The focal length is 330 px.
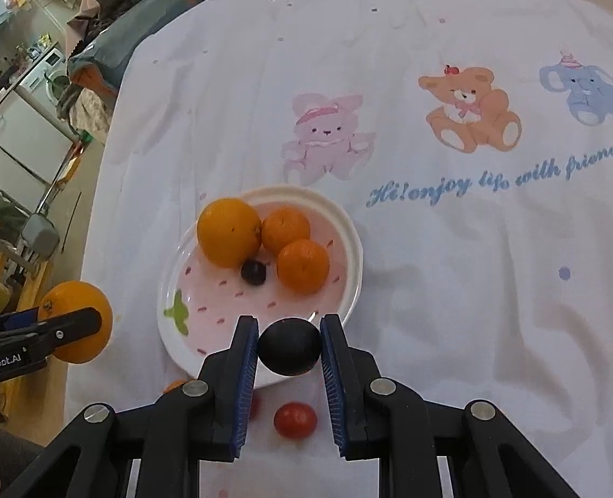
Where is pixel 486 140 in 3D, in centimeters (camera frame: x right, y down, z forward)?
(17.4, -10.3, 27.3)

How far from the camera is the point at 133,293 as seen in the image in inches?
12.85

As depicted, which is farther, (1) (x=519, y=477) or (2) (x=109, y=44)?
(2) (x=109, y=44)

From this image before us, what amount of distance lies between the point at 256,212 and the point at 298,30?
1.200 feet

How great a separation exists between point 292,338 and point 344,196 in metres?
0.215

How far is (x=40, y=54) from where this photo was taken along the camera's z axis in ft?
5.739

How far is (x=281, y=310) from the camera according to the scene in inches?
11.16

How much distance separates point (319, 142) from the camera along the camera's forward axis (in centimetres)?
35.7

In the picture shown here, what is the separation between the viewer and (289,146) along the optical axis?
369mm

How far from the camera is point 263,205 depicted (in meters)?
0.325

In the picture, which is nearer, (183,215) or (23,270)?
(183,215)

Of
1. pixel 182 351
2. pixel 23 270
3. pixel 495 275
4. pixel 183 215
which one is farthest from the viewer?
pixel 23 270

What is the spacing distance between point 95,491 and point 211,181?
373mm

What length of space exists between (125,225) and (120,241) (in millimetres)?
23

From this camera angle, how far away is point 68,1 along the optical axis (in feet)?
5.547

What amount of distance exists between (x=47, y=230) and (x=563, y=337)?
6.900 ft

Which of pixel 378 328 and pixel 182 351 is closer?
pixel 378 328

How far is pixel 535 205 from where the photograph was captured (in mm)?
226

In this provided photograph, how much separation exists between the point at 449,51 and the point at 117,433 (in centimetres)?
47.1

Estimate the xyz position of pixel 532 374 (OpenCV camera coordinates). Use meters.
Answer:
(0.153, 0.084, 0.174)

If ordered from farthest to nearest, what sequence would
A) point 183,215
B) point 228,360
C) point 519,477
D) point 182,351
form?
point 183,215 → point 182,351 → point 228,360 → point 519,477

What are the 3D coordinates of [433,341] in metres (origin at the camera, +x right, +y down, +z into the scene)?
(0.090, 0.065, 0.216)

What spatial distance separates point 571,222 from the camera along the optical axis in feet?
0.665
